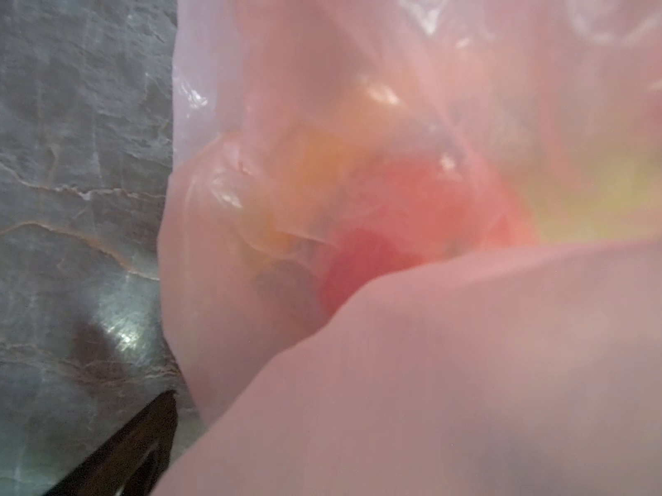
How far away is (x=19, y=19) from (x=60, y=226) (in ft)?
0.229

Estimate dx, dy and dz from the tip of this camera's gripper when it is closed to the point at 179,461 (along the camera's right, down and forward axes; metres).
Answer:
(-0.032, 0.001, -0.024)

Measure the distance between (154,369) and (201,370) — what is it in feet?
0.061

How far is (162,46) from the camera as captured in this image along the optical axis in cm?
10.7

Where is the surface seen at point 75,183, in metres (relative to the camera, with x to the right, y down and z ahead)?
(-0.096, -0.023, 0.099)

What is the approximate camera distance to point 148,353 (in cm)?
10.8

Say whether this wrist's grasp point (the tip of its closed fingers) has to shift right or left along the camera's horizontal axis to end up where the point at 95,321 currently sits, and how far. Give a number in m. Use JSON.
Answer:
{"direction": "left", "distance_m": 0.084}

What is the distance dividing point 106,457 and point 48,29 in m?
0.135

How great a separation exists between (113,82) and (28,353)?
10.0cm

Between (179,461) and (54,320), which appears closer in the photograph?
(179,461)

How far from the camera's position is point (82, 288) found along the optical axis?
10.0cm

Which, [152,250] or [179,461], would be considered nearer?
[179,461]

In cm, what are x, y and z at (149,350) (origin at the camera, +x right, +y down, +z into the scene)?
(-7.3, 3.9, 10.8)

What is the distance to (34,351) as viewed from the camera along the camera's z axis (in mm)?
96

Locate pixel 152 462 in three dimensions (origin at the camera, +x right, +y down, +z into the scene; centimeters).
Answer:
(-5.3, 6.0, 8.0)

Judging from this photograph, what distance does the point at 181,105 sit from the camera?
109 millimetres

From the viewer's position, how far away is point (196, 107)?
111 millimetres

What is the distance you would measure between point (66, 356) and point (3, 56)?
10.3cm

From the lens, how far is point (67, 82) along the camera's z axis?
9.7cm

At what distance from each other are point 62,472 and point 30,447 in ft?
0.047

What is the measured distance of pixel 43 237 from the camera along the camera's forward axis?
96 mm

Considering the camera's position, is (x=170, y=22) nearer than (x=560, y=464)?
No

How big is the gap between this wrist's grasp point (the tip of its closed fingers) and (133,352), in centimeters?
7.4

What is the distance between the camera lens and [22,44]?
0.092 m

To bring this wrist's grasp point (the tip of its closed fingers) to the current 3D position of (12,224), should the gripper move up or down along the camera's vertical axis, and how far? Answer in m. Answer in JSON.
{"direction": "up", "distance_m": 0.058}
